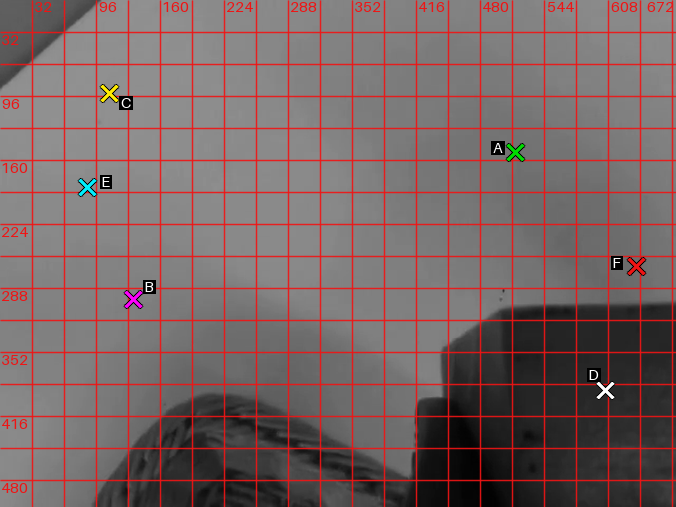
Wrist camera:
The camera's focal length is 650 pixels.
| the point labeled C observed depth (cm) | 33.2 |
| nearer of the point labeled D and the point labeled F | point labeled D |
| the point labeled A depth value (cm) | 33.7 |
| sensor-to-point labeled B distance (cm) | 31.3 |
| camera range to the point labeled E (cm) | 32.2 |
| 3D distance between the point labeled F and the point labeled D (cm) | 27.3 |
